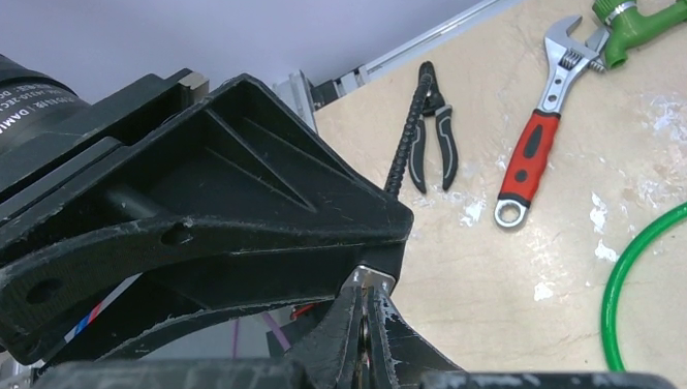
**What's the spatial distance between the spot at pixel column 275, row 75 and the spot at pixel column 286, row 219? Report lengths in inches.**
roughly 22.0 inches

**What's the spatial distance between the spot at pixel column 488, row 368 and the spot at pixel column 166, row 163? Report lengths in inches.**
roughly 15.0 inches

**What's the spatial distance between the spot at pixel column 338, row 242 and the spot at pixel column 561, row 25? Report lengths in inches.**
roughly 18.6 inches

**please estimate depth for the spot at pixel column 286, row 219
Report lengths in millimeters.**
roughly 144 millimeters

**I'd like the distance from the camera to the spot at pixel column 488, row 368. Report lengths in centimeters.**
roughly 41.5 centimeters

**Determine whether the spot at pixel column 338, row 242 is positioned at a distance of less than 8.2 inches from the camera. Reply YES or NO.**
YES

